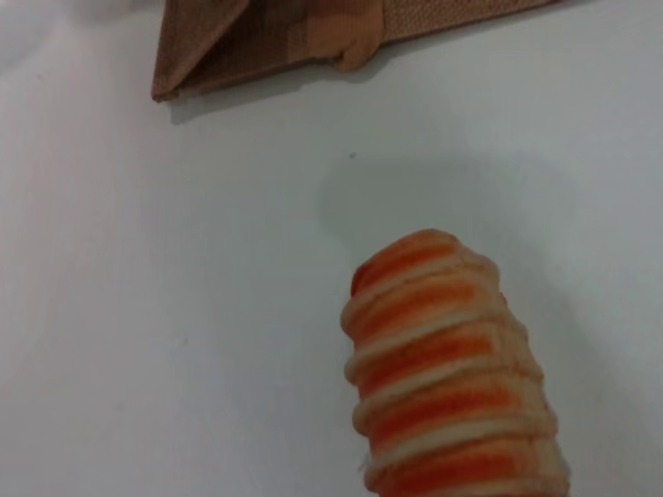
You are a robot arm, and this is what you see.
I want the one farther from the camera, point 349,403 or the handbag located at 312,31. -> the handbag located at 312,31
Can you tell how far point 1,135 is from the camera? -> about 35.9 cm
Are the camera and point 519,231 separated by more than 10 cm? -> yes
Please give distance of the handbag located at 312,31 from point 325,435. -> about 18.8 cm
Which is at a greater distance from the camera, point 539,193 or point 119,165? -> point 119,165
I'm trying to figure out if point 325,435 or point 66,406 is closer to the camera. Which? -> point 325,435
